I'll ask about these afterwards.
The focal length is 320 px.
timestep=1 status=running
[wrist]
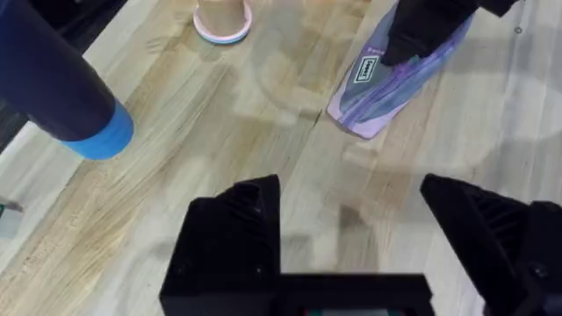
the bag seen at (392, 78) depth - 340 millimeters.
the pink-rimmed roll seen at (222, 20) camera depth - 408 millimeters.
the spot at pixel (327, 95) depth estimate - 430 millimeters.
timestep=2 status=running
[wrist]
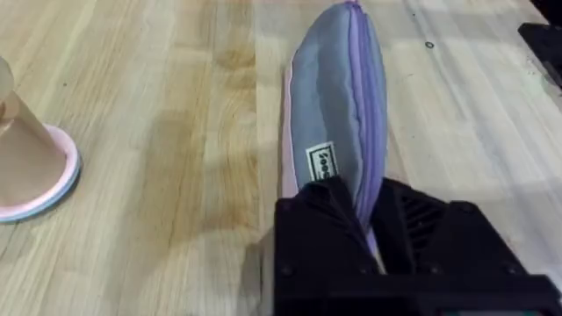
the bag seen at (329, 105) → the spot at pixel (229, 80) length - 144 millimeters.
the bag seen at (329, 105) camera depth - 221 millimeters.
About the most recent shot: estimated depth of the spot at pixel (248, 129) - 297 millimeters.
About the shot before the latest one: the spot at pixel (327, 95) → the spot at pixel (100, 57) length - 305 millimeters.
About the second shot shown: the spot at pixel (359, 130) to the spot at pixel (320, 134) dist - 30 millimeters.
